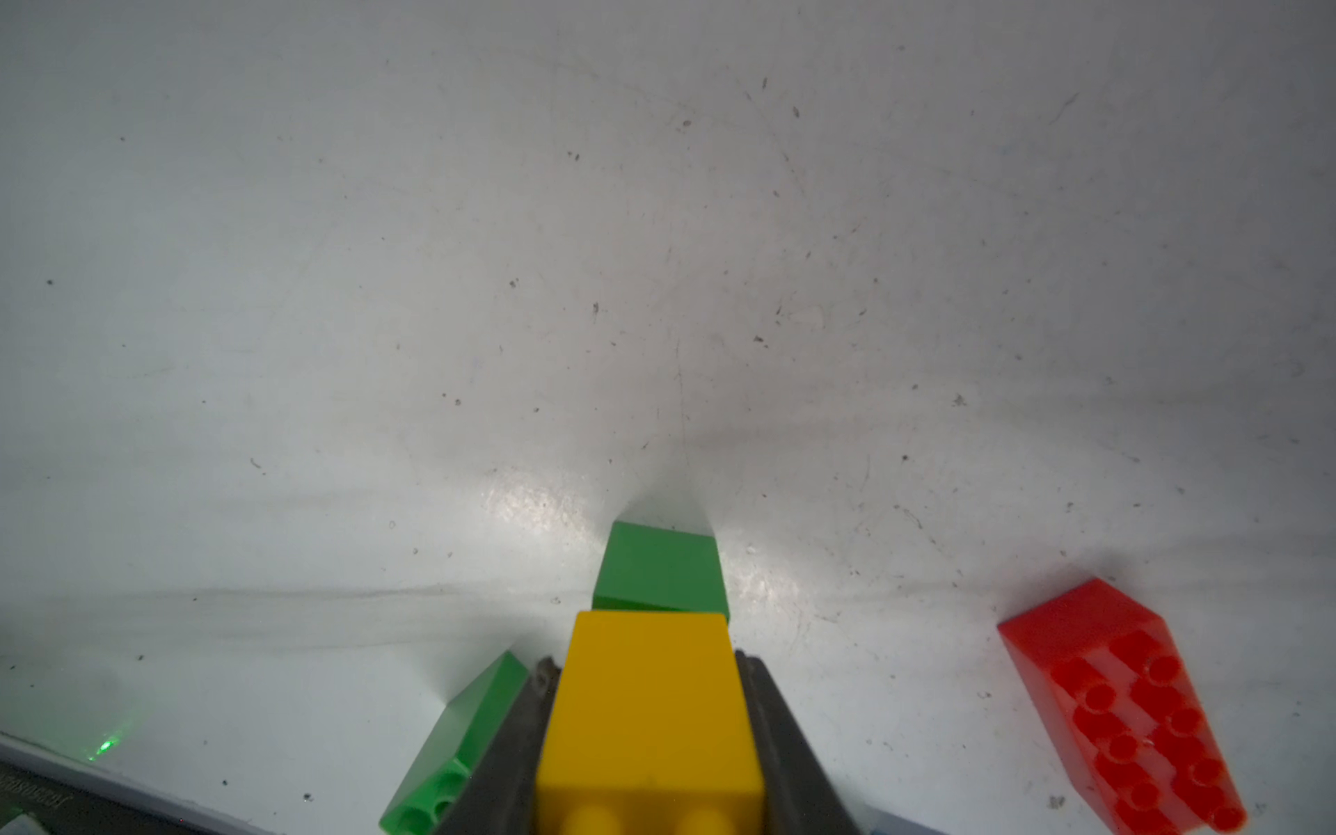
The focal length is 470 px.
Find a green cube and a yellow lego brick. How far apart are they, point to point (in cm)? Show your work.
Green cube: pixel (661, 572), depth ≈ 12.3 cm
Yellow lego brick: pixel (647, 767), depth ≈ 6.5 cm
Difference across the image ≈ 0.9 cm
Depth difference = 12.3 - 6.5 = 5.8 cm
Total distance = √(difference across the image² + depth difference²) = √(0.9² + 5.8²) = 5.9 cm
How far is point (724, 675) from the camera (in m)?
0.08
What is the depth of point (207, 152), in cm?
12.8
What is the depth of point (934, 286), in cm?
12.3
